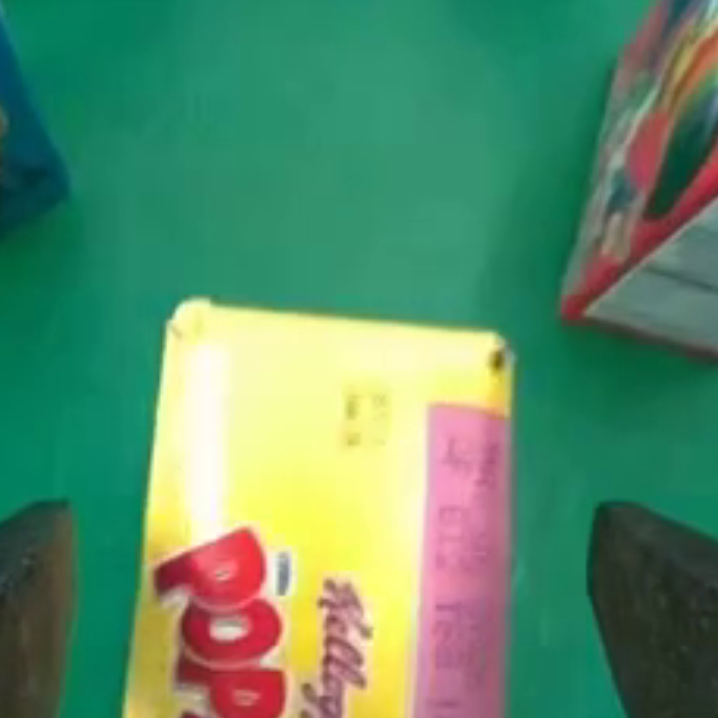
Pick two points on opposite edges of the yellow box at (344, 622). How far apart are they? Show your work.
True span ≈ 3.8 cm
Edge pixels: (136, 610), (505, 633)
Apparent span = √((505 − 136)² + (633 − 610)²) = 370 px
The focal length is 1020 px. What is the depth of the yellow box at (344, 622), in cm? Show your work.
Depth = focal length × true span / apparent span = 1020 × 3.8 / 370 = 10.5 cm
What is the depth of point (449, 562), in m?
0.104
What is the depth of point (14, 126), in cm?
20.2
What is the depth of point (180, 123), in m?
0.249
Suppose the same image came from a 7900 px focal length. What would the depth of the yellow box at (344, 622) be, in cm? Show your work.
Depth = focal length × true span / apparent span = 7900 × 3.8 / 370 = 81.1 cm
